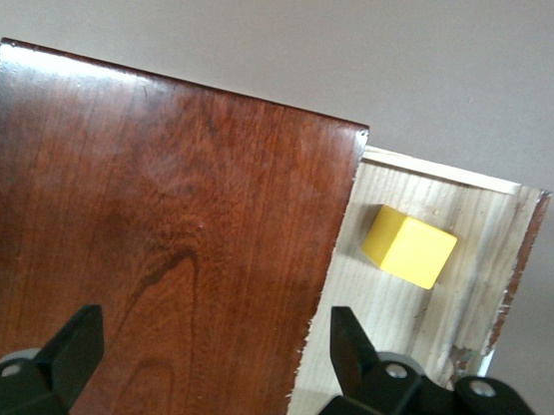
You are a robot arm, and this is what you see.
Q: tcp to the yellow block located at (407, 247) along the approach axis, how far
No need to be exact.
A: 15 centimeters
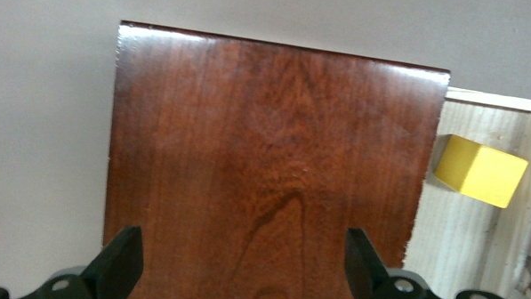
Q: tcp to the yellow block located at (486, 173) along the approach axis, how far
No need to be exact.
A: 15 centimeters
